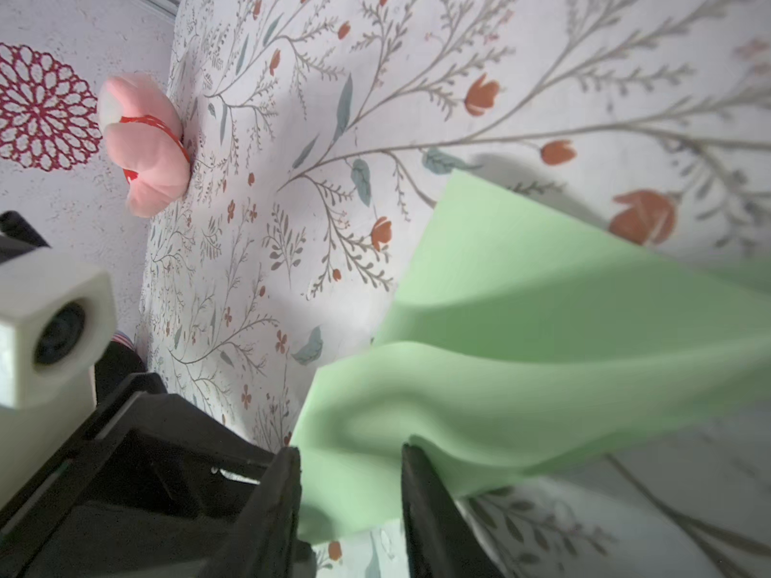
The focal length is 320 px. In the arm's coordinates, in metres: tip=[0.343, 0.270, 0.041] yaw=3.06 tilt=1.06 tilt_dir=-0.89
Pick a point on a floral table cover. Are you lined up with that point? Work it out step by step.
Floral table cover: at (634, 111)
Going straight down, the gripper lands at: (377, 457)
Gap right in the image ~ 0.072 m
Gap up in the image ~ 0.078 m
Image right, in the arm's axes = (cos(yaw), sin(yaw)) = (cos(3.06), sin(3.06)) = (-0.997, 0.082)
Image up, in the arm's axes = (-sin(yaw), cos(yaw)) = (-0.082, -0.997)
Move = gap right * image right + gap up * image up = 0.072 * (-0.997, 0.082) + 0.078 * (-0.082, -0.997) = (-0.078, -0.072) m
Target = tip + move = (0.343, 0.270) + (-0.078, -0.072) = (0.265, 0.198) m
Length of the move = sqrt((-0.078)**2 + (-0.072)**2) = 0.106 m
Lined up (within 0.02 m)? 0.106 >= 0.02, so no
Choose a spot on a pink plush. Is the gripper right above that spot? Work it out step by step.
Pink plush: at (156, 141)
Going straight down, the gripper lands at: (377, 457)
Gap right in the image ~ -0.267 m
Gap up in the image ~ 0.227 m
Image right, in the arm's axes = (cos(yaw), sin(yaw)) = (cos(3.06), sin(3.06)) = (-0.997, 0.082)
Image up, in the arm's axes = (-sin(yaw), cos(yaw)) = (-0.082, -0.997)
Move = gap right * image right + gap up * image up = -0.267 * (-0.997, 0.082) + 0.227 * (-0.082, -0.997) = (0.248, -0.248) m
Target = tip + move = (0.343, 0.270) + (0.248, -0.248) = (0.591, 0.022) m
Length of the move = sqrt(0.248**2 + (-0.248)**2) = 0.351 m
Lined up (within 0.02 m)? 0.351 >= 0.02, so no
